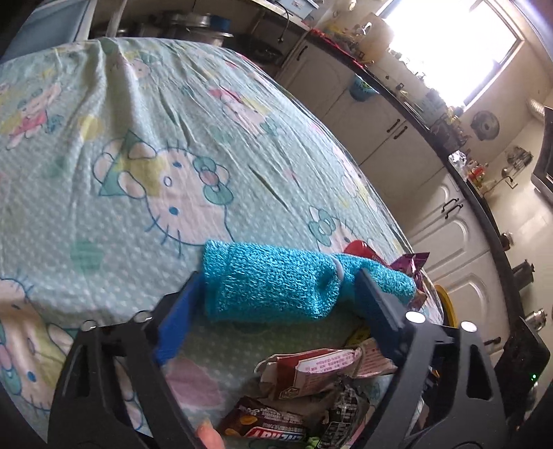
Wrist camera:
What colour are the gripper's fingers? The gripper's fingers are black.
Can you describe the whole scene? A cloth with a cartoon-like print covers the surface in the foreground, where a knitted item lies next to several shiny wrapped packets. Gripper fingers reach in from the bottom of the view. Behind them is a kitchen with pale cabinets, a dark countertop and a bright window.
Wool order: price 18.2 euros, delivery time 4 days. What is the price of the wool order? The wool order is priced at 18.2 euros.
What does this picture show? It shows a gripper reaching over a patterned cloth towards a knitted item and some wrapped packets.
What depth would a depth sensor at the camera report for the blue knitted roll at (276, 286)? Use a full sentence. From where the picture was taken, the blue knitted roll at (276, 286) is about 4.2 in away.
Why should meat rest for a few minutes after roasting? Resting helps the meat keep its juices when it is sliced.
